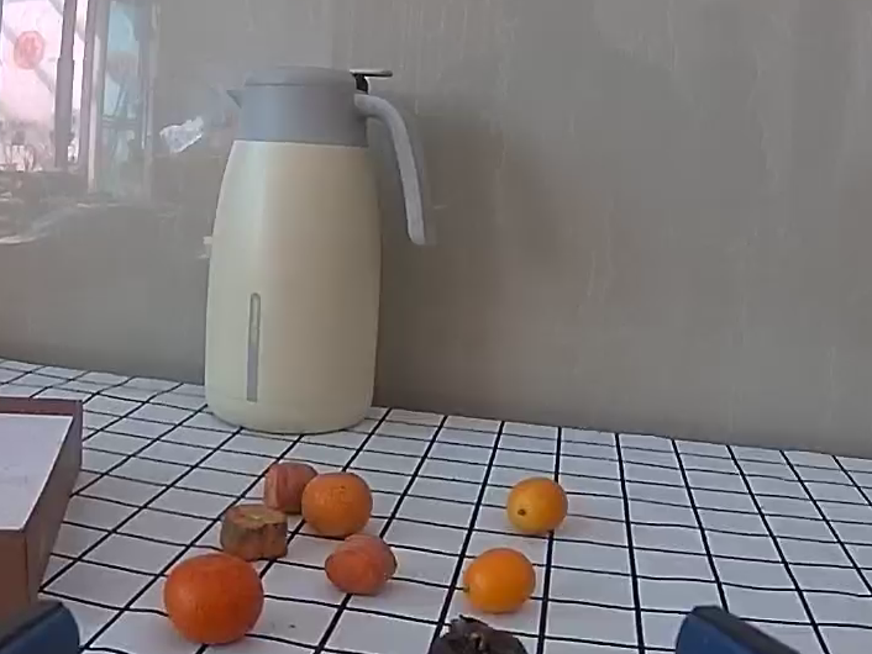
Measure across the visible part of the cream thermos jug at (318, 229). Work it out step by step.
Actual size ≈ 26.7 cm
Opposite edges: (307, 431), (328, 69)
Size in the image = √((328 - 307)² + (431 - 69)²) = 363 px
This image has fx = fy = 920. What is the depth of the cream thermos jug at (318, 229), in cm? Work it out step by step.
Distance from the camera = focal length · actual size / size in the image = 920 · 26.7 / 363 = 67.7 cm
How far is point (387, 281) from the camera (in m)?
0.786
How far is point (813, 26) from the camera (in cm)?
66.4
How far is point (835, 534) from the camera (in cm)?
54.5
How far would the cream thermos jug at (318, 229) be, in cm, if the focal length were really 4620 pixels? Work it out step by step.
Distance from the camera = focal length · actual size / size in the image = 4620 · 26.7 / 363 = 339.8 cm
